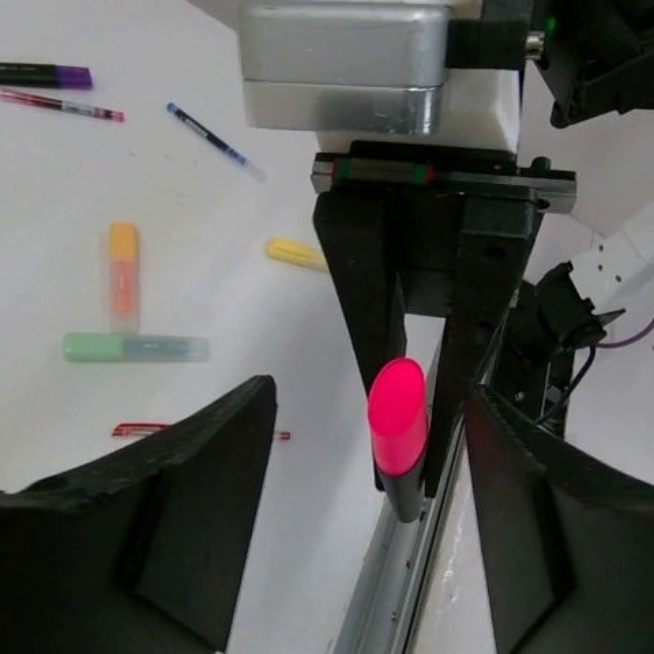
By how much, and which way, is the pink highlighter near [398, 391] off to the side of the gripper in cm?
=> right by 0.9
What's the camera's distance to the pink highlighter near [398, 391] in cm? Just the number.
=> 15.5
